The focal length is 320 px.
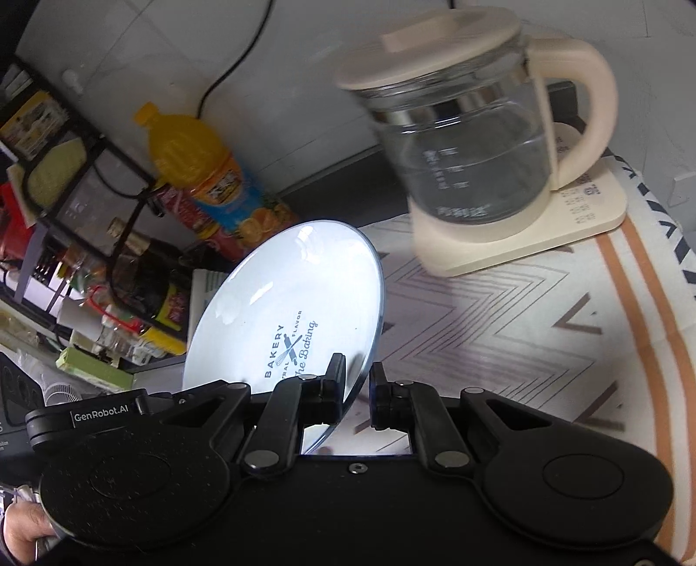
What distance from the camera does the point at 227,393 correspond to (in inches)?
3.37

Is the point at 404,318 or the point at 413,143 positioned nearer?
the point at 413,143

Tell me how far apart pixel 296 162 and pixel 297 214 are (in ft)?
0.25

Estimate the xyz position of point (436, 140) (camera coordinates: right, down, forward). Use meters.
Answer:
(0.052, -0.097, 0.196)

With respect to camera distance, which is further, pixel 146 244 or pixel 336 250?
pixel 146 244

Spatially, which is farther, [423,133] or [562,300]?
[562,300]

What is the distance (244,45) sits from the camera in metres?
0.27

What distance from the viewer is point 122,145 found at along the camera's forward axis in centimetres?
34.9

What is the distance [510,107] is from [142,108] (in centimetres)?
36.2

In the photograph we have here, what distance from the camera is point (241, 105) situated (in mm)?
341

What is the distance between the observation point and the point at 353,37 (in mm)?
279

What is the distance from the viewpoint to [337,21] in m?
0.26

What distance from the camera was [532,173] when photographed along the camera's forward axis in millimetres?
215

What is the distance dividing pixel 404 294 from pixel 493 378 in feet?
0.40

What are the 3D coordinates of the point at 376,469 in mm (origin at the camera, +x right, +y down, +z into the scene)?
(4, 35, 55)

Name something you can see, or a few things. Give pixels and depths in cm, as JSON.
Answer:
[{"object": "orange juice bottle", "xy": [200, 166], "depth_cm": 32.0}, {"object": "black rack", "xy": [87, 183], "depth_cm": 38.1}]

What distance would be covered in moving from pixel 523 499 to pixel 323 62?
0.40m

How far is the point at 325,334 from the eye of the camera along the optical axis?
0.590 feet
